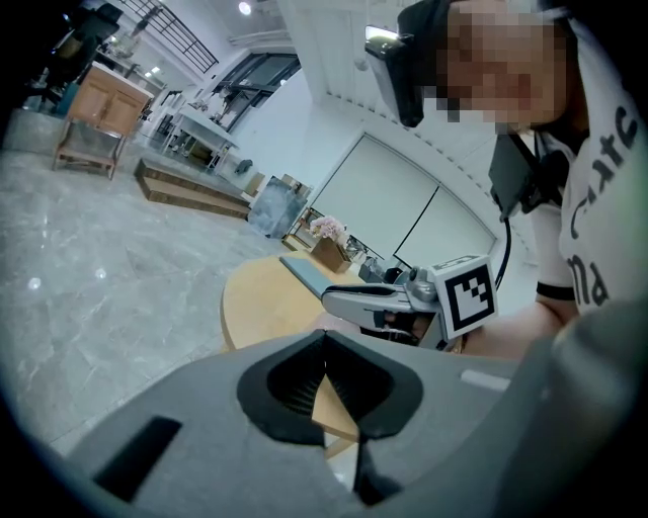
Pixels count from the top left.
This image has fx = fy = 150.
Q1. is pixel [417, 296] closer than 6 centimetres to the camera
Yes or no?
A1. No

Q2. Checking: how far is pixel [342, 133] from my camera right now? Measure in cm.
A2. About 238.7 centimetres from the camera.

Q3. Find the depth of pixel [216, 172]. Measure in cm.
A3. About 253.9 centimetres from the camera.

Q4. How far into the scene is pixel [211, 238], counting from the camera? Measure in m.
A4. It's about 1.110 metres away.

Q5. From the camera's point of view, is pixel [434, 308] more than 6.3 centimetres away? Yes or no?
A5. Yes

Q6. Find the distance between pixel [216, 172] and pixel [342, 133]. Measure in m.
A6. That's roughly 2.628 metres.

